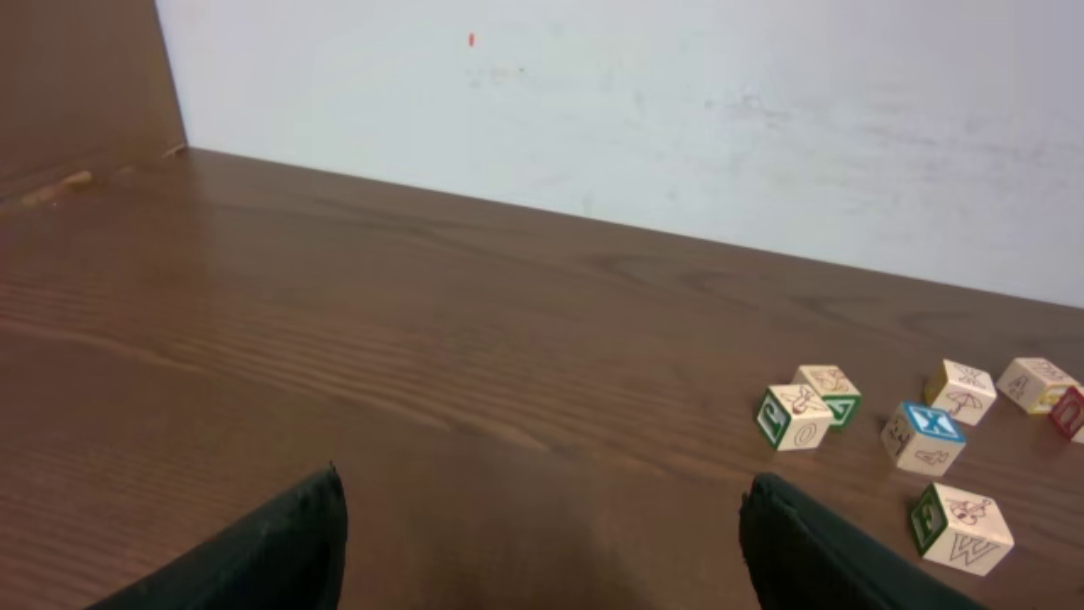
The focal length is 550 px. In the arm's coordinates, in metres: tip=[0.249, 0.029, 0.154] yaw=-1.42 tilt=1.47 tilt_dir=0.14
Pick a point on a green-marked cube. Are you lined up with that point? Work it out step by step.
Green-marked cube: at (822, 375)
Going straight down, the gripper lands: below the picture
Error right in the picture: about 0.204 m
Error up in the picture: about 0.223 m
Picture right, in the arm's axes = (cos(yaw), sin(yaw)) = (cos(-1.42), sin(-1.42)) = (0.150, -0.989)
Picture up, in the arm's axes = (-sin(yaw), cos(yaw)) = (0.989, 0.150)
Move = error right * picture right + error up * picture up = 0.204 * (0.150, -0.989) + 0.223 * (0.989, 0.150) = (0.251, -0.168) m
Goal = tip + move = (0.249, 0.029) + (0.251, -0.168) = (0.500, -0.139) m
Length of the move = sqrt(0.251^2 + (-0.168)^2) = 0.302 m
Lined up (within 0.02 m)? 0.302 >= 0.02, so no
